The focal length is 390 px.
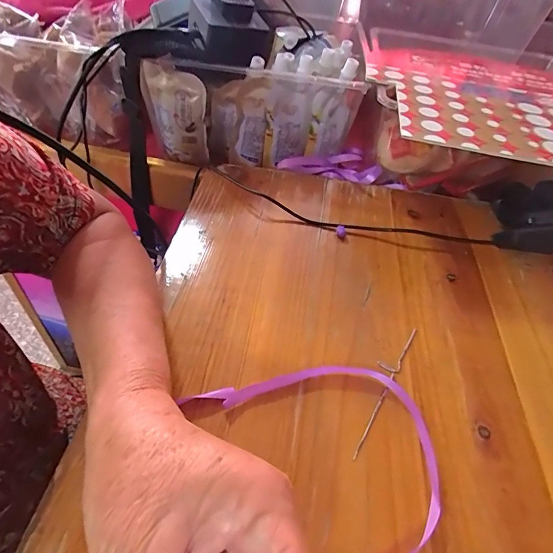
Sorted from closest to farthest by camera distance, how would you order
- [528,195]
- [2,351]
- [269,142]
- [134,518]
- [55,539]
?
1. [134,518]
2. [55,539]
3. [2,351]
4. [528,195]
5. [269,142]

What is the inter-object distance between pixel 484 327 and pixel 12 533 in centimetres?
39.6

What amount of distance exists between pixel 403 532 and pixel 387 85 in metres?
0.420

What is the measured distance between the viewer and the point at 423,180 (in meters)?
0.497

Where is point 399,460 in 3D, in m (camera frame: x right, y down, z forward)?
(0.079, 0.118, 0.247)

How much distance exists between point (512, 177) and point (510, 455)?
1.080 ft

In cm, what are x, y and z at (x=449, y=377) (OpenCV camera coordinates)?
(13.0, 7.6, 29.0)

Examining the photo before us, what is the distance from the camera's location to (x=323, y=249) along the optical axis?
0.390m

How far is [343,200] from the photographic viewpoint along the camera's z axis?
448mm

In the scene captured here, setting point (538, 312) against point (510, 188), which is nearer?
point (538, 312)

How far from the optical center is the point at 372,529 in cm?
22.2

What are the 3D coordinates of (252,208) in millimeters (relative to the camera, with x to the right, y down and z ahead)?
(-26, -75, 425)

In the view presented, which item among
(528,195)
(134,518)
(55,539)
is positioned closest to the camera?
(134,518)

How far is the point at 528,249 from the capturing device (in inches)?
16.09

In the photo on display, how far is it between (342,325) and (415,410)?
8.7cm

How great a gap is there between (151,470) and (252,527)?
4.0cm

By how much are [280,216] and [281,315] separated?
0.445 feet

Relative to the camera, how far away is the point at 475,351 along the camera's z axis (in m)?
0.311

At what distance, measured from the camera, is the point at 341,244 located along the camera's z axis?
395 mm

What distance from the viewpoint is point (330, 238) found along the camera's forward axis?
1.311 ft

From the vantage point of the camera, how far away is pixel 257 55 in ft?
1.462

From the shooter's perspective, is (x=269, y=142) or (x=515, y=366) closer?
(x=515, y=366)

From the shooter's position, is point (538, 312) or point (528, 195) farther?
point (528, 195)
